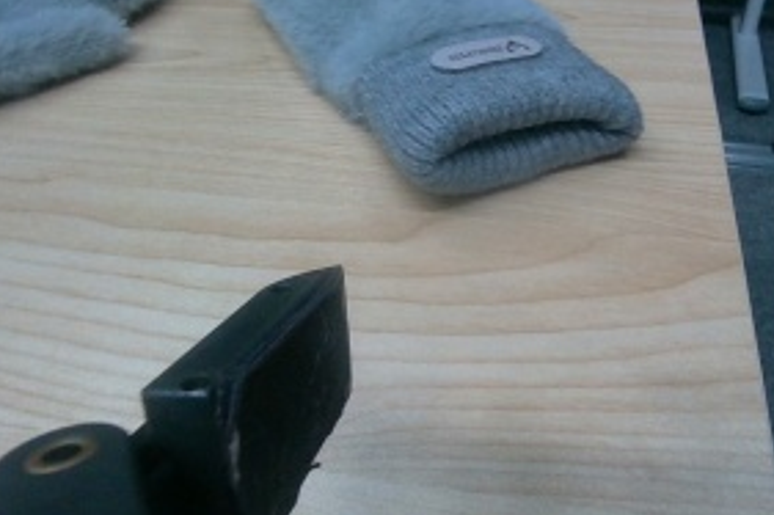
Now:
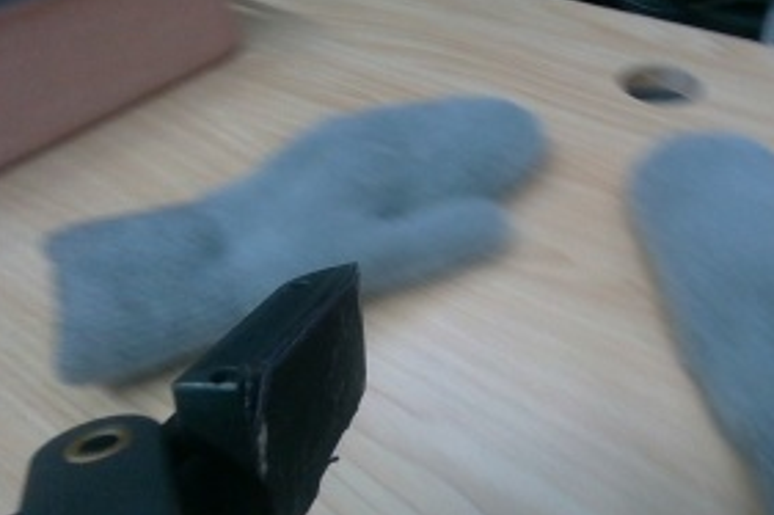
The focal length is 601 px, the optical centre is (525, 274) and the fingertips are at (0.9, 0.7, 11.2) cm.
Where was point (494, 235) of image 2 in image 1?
[108, 35]
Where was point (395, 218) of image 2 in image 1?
out of view
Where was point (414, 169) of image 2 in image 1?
out of view
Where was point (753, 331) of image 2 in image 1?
[356, 31]
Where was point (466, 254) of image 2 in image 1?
[80, 59]
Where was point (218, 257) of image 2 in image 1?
out of view
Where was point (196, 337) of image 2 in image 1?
out of view
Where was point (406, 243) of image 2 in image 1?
out of view
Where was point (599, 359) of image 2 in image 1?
[233, 105]
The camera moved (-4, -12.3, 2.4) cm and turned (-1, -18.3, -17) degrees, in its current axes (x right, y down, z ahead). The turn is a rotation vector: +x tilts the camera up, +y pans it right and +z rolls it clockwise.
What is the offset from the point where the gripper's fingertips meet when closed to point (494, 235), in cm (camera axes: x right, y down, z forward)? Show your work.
Same point in image 1: (108, 35)
Lens distortion: small
Without the rotation = (108, 35) rotated by (1, 18.3, 17) degrees = (417, -18)
Disparity in y = -18 − 235 = -253 px
Pixels from centre = -18 − 274 = -292 px
Depth = (focal length × move down − pixels from centre × move ahead) / disparity = (601 × (-12.3) − (-292) × 2.4) / (-253) = (-7392.3 − (-700.8)) / (-253) = -6691.5 / (-253) = 26.4 cm
Right of the camera = (x − centre x) × depth / focal length = (494 − 525) × 26.4 / 601 = -1.4 cm
Down from the camera = (y − centre y) × depth / focal length = (235 − 274) × 26.4 / 601 = -1.7 cm
Offset = (right, down, depth) − fingertips = (-1.4, -1.7, 26.4) − (0.9, 0.7, 11.2) = (-2.3, -2.4, 15.2) cm
If I closed now, would that point be between the fingertips? no
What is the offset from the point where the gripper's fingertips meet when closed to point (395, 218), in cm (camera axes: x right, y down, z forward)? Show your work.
Same point in image 1: out of view, so can't triangulate
Depth by eye ≈ 26.0 cm
Right of the camera = (x − centre x) × depth / focal length = (395 − 525) × 26.0 / 601 = -5.6 cm
Down from the camera = (y − centre y) × depth / focal length = (218 − 274) × 26.0 / 601 = -2.4 cm
Offset = (right, down, depth) − fingertips = (-5.6, -2.4, 26.0) − (0.9, 0.7, 11.2) = (-6.5, -3.1, 14.8) cm
If I closed now, would that point be between the fingertips? no
